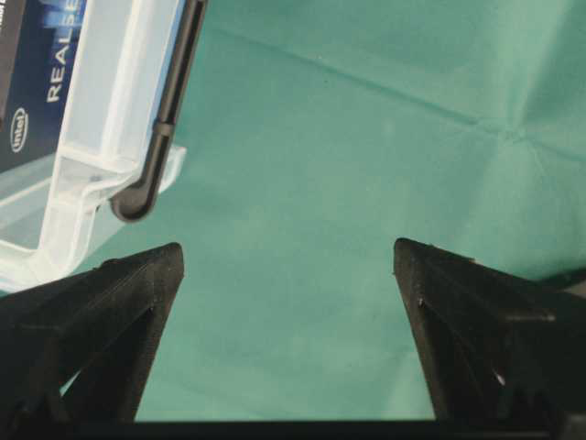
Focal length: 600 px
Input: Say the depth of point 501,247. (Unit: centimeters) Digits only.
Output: 37.4
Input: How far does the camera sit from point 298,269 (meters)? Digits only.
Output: 0.393
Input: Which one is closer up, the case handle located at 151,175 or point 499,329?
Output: point 499,329
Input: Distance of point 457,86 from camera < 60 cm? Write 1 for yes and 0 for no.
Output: 1
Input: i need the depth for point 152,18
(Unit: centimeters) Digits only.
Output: 20.0
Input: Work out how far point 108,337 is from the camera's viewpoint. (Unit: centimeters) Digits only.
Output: 11.3
